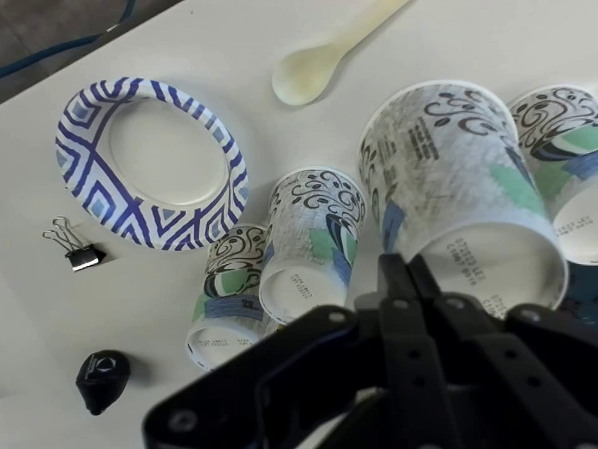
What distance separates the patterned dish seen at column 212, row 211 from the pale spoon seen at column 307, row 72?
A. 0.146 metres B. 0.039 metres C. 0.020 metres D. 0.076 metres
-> A. 0.146 metres
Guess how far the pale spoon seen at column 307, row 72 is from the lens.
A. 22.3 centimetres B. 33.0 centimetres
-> B. 33.0 centimetres
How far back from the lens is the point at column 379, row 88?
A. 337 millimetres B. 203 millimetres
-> A. 337 millimetres
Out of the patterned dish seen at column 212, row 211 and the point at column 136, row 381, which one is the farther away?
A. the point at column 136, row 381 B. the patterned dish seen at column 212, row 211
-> A. the point at column 136, row 381
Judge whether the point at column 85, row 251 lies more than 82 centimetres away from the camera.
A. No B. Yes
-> A. No
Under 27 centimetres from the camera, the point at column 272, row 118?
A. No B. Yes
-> A. No
